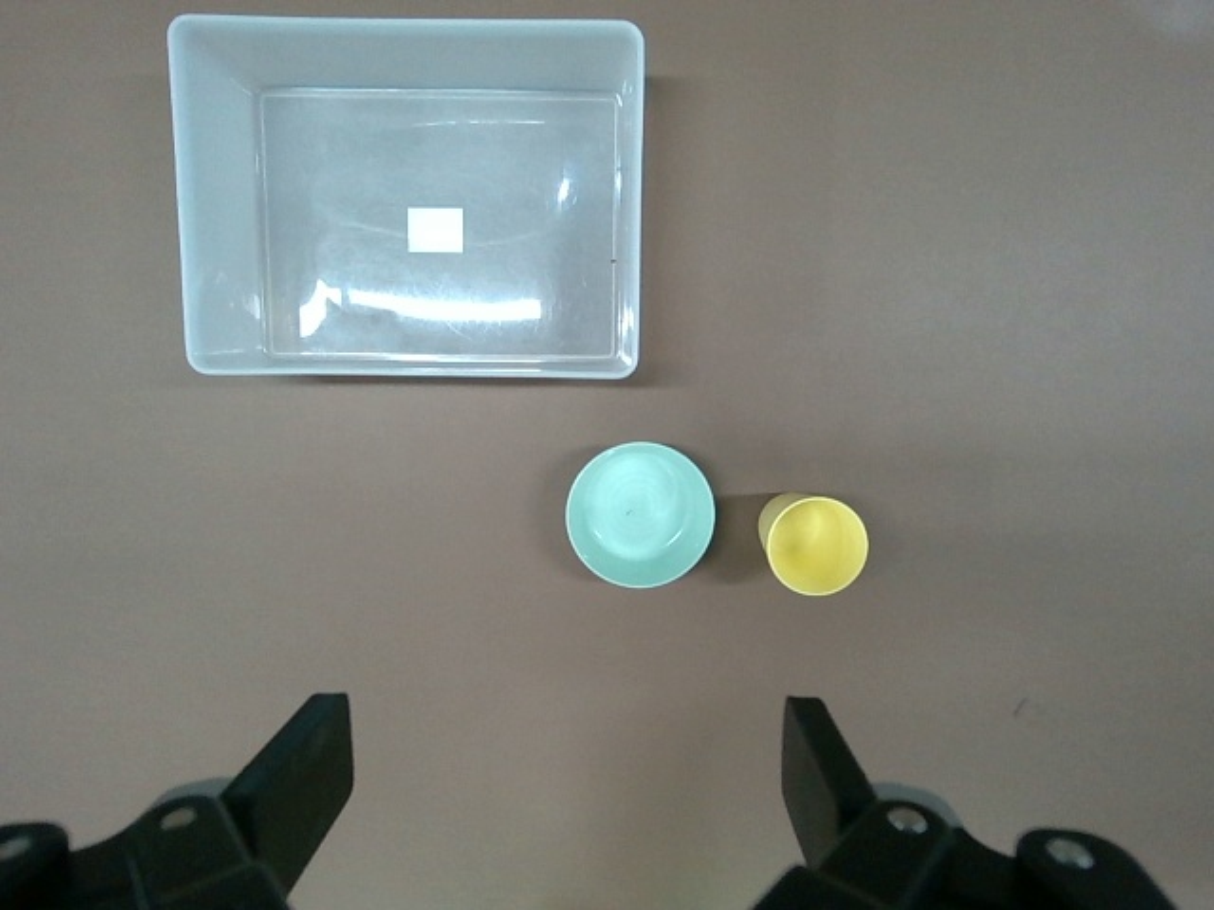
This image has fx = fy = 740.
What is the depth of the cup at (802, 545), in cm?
58.6
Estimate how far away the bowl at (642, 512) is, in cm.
61.7
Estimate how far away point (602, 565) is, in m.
0.61
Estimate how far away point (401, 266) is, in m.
0.61
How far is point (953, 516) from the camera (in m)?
0.64
